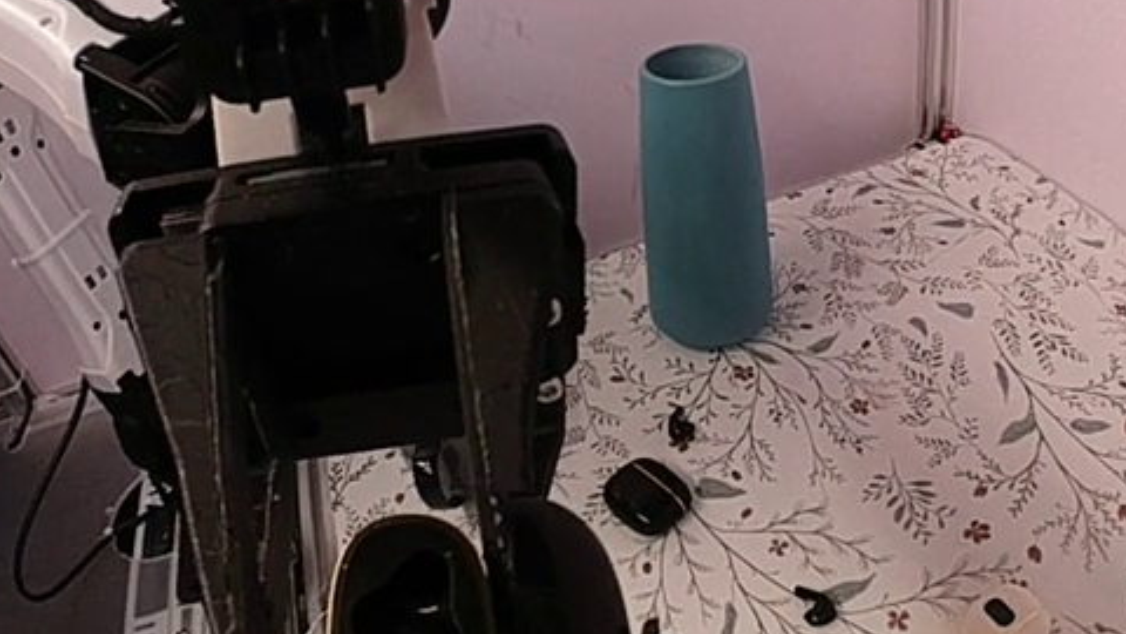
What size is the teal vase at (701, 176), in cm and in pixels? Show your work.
True span ≈ 22.4 cm
Edge pixels: (692, 46), (714, 350)
Apparent span = sqrt((714 - 692)^2 + (350 - 46)^2) = 305 px
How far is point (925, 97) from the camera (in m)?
0.824
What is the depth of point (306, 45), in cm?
11.8
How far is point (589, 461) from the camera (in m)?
0.532
